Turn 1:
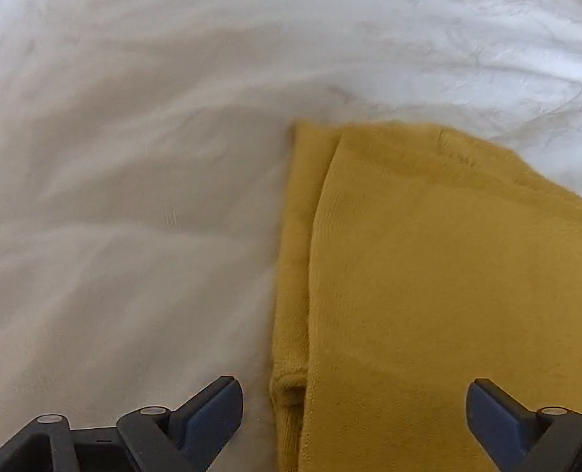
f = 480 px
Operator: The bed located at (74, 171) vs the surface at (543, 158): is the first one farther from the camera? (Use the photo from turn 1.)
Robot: No
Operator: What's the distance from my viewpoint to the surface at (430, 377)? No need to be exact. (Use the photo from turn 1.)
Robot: 17 centimetres
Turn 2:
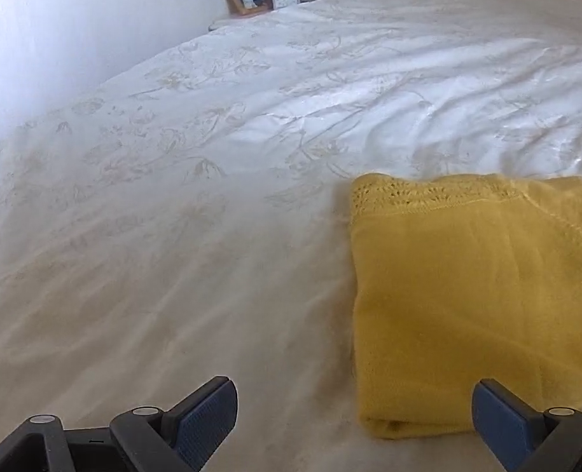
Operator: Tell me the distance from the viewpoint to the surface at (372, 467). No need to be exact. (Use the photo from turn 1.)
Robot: 14 centimetres
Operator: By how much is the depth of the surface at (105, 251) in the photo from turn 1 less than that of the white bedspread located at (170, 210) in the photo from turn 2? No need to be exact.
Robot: 27 centimetres
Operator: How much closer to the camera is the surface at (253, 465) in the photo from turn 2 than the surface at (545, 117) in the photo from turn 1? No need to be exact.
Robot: 6 centimetres
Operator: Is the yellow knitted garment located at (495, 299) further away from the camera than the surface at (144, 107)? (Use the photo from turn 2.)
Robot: No
